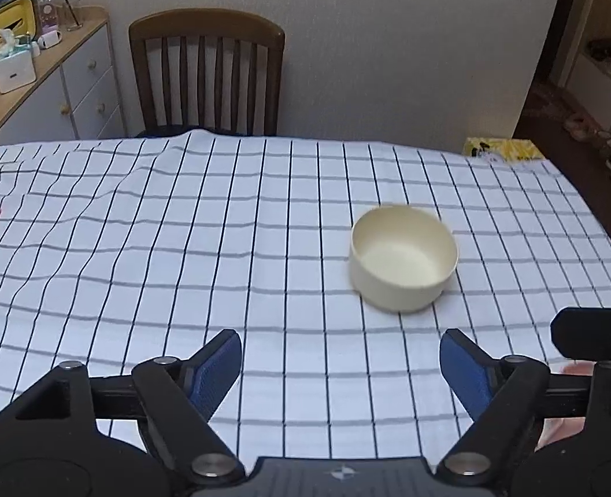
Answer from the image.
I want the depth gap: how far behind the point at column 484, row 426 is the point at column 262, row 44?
0.939 m

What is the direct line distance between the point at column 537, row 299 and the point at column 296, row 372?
0.292 m

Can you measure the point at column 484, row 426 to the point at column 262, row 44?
1.094 m

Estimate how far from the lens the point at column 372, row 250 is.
0.483 m

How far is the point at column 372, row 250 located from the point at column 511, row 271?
0.175 m

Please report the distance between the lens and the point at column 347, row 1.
1.027 m

